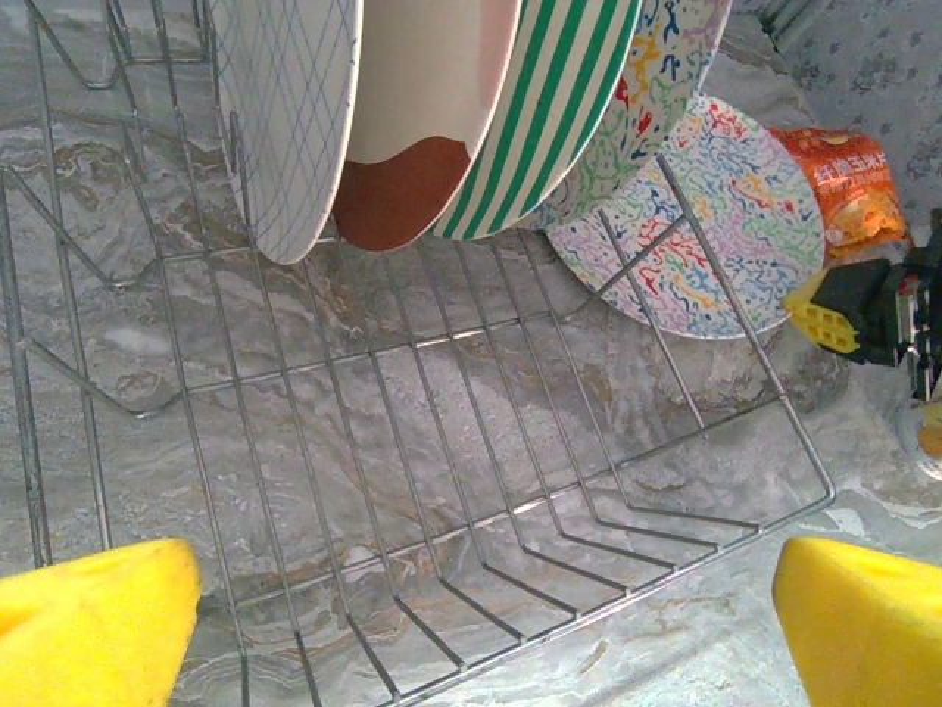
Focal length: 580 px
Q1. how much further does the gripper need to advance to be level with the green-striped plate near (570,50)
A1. Approx. 23.6 cm

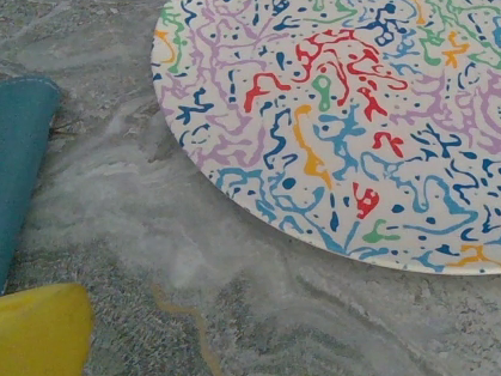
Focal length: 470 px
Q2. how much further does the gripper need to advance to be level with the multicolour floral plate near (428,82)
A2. Approx. 13.1 cm

